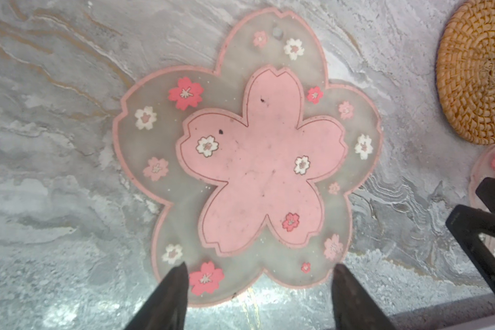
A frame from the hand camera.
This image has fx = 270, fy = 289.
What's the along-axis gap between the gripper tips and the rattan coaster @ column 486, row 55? About 14.2 centimetres along the axis.
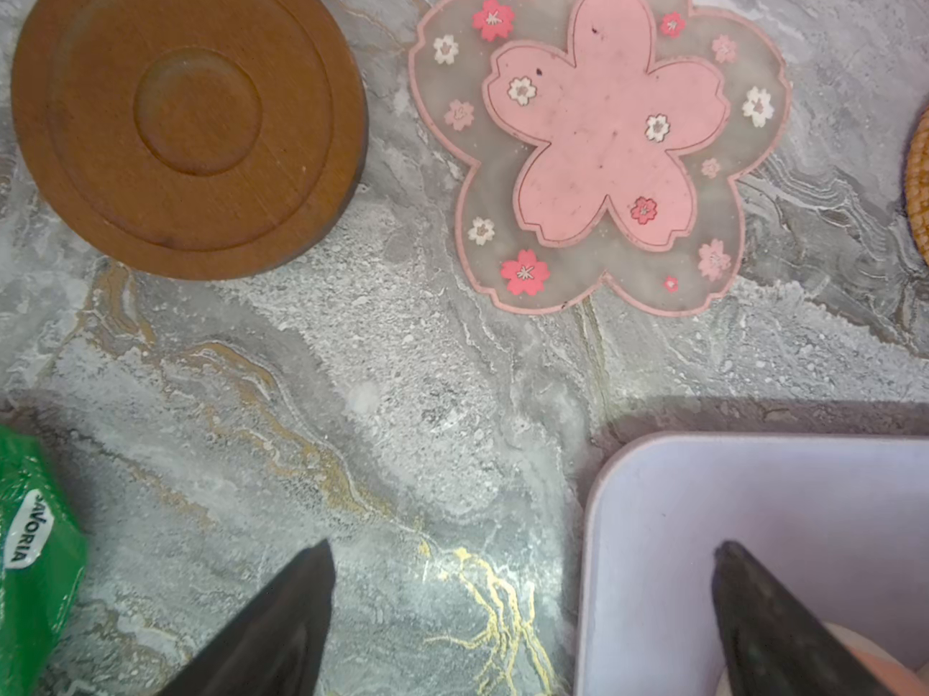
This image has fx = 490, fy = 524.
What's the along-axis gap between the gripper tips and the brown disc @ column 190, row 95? About 11.5 centimetres along the axis.
